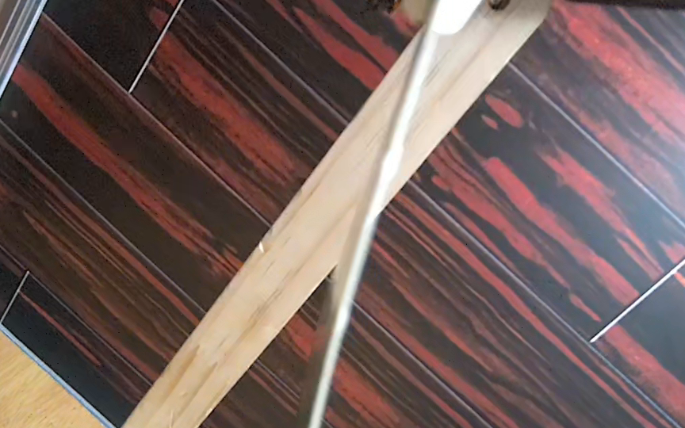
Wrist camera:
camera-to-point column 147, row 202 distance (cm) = 49
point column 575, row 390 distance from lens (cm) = 49
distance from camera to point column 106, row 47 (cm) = 47
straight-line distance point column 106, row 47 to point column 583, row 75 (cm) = 39
